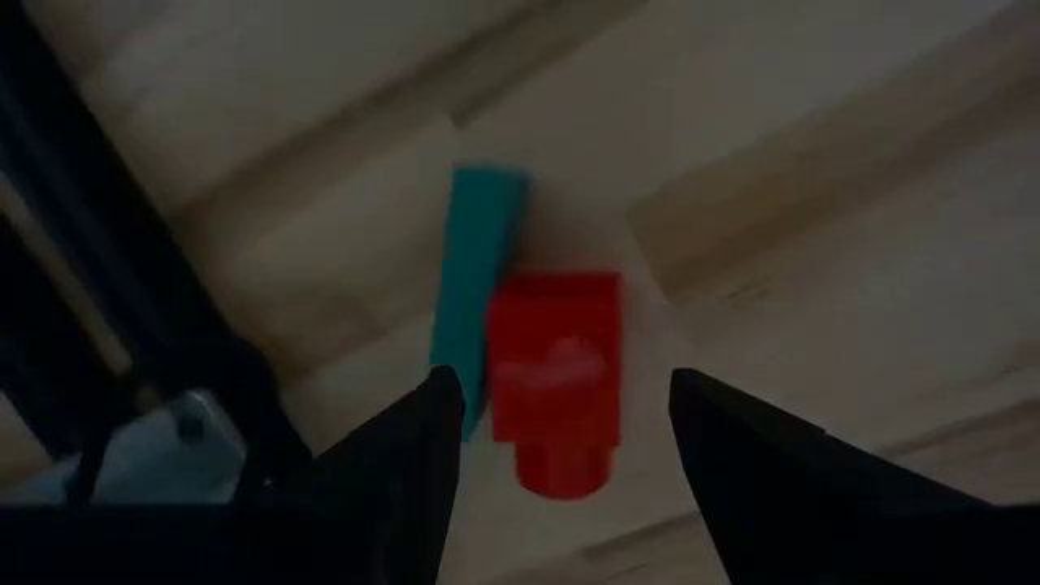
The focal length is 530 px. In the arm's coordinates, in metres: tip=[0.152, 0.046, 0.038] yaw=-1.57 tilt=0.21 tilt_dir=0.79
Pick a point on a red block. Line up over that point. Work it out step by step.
Red block: pixel (554, 377)
Spot straight below the gripper: (577, 363)
Error right in the picture ~ -0.006 m
Error up in the picture ~ -0.003 m
Picture right, in the arm's axes = (cos(yaw), sin(yaw)) = (cos(-1.57), sin(-1.57)) = (0.001, -1.000)
Picture up, in the arm's axes = (-sin(yaw), cos(yaw)) = (1.000, 0.001)
Move = error right * picture right + error up * picture up = -0.006 * (0.001, -1.000) + (-0.003) * (1.000, 0.001) = (-0.003, 0.006) m
Goal = tip + move = (0.152, 0.046) + (-0.003, 0.006) = (0.149, 0.052) m
Length of the move = sqrt((-0.003)**2 + 0.006**2) = 0.007 m
Already lined up (within 0.02 m)? 0.007 < 0.02, so yes
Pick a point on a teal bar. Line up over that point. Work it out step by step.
Teal bar: pixel (476, 293)
Spot straight below the gripper: (577, 363)
Error right in the picture ~ -0.026 m
Error up in the picture ~ 0.016 m
Picture right, in the arm's axes = (cos(yaw), sin(yaw)) = (cos(-1.57), sin(-1.57)) = (0.001, -1.000)
Picture up, in the arm's axes = (-sin(yaw), cos(yaw)) = (1.000, 0.001)
Move = error right * picture right + error up * picture up = -0.026 * (0.001, -1.000) + 0.016 * (1.000, 0.001) = (0.016, 0.026) m
Goal = tip + move = (0.152, 0.046) + (0.016, 0.026) = (0.168, 0.072) m
Length of the move = sqrt(0.016**2 + 0.026**2) = 0.031 m
Already lined up (within 0.02 m)? 0.031 >= 0.02, so no
